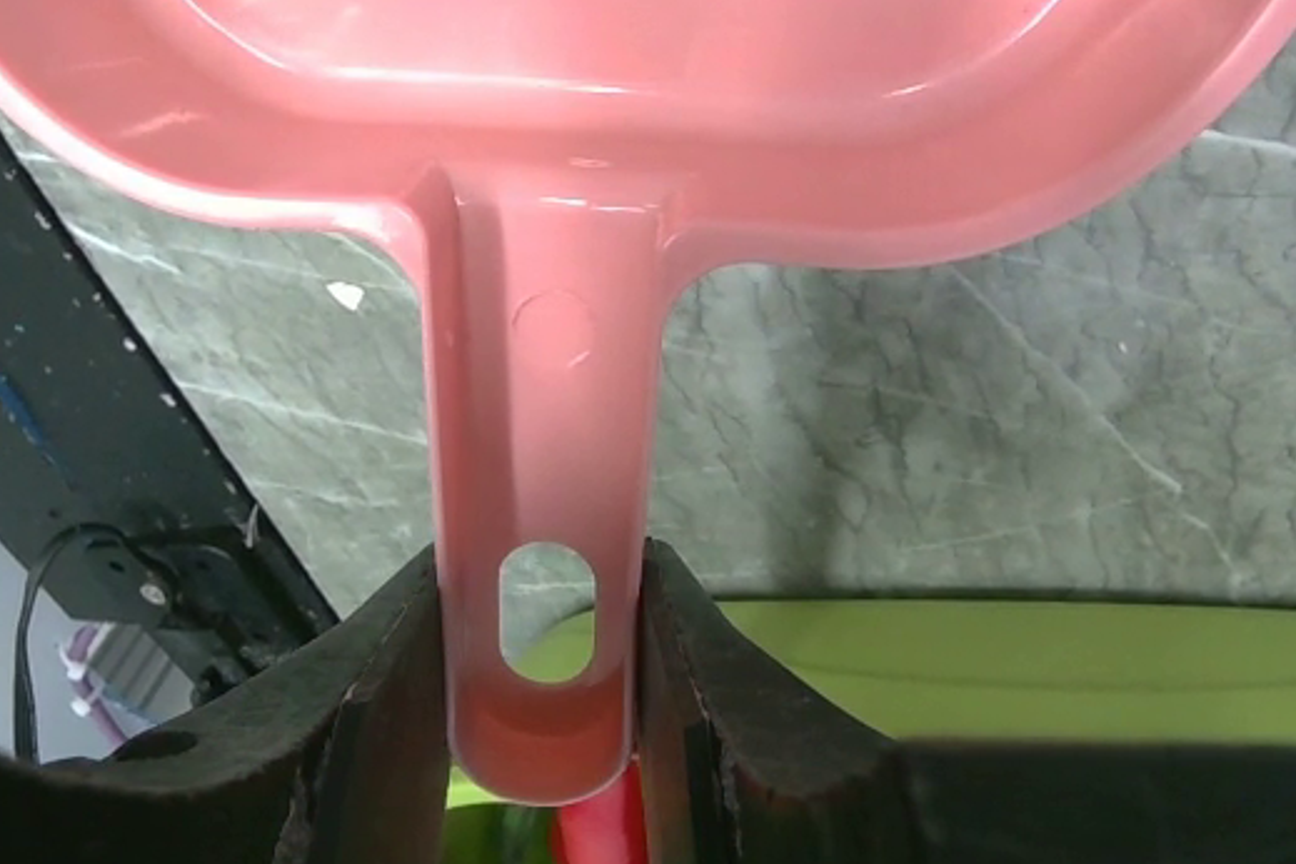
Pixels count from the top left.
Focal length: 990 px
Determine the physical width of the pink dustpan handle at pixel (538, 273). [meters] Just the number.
0.026

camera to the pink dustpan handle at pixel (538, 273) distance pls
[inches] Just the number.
4.3

